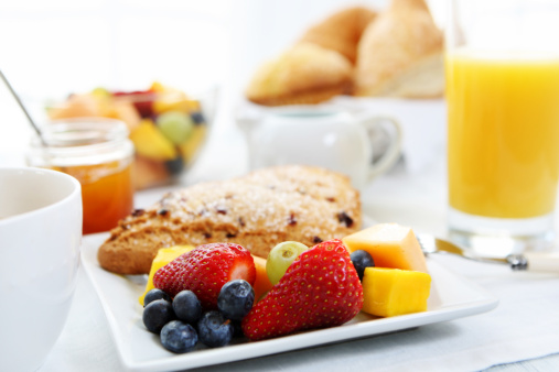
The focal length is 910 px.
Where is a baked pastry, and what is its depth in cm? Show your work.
Position in the image: (237, 216)
Endpoints: (100, 247), (358, 194)
Apparent span = √((358 − 100)² + (247 − 194)²) = 263 px
Real span ≈ 12.6 cm
Depth = focal length × real span / apparent span = 910 × 12.6 / 263 = 43.6 cm
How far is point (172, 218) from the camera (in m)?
0.43
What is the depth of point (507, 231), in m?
0.46
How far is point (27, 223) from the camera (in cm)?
33.2
